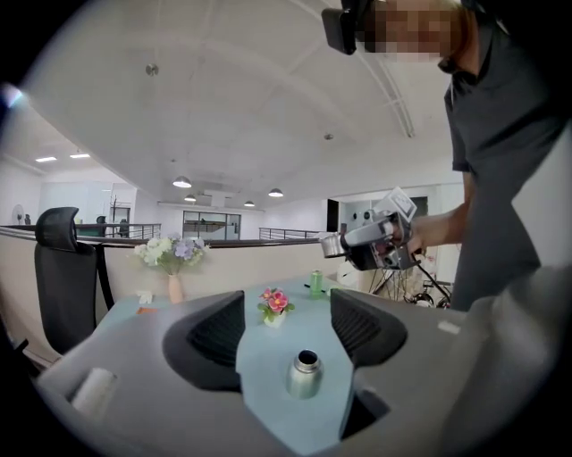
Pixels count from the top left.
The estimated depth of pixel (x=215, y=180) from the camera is 4.6 m.
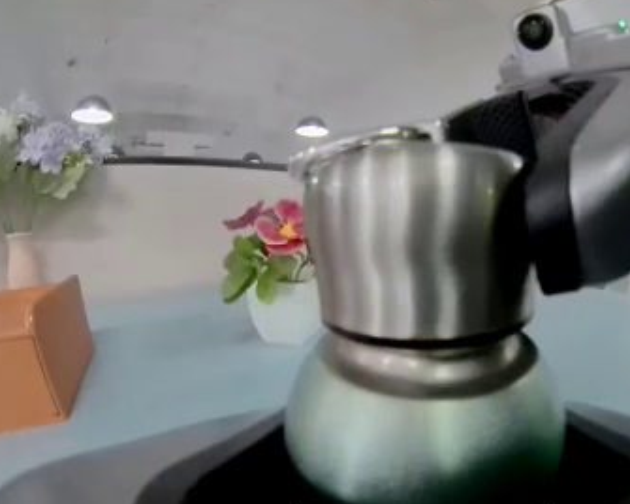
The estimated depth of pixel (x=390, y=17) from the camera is 2.7 m.
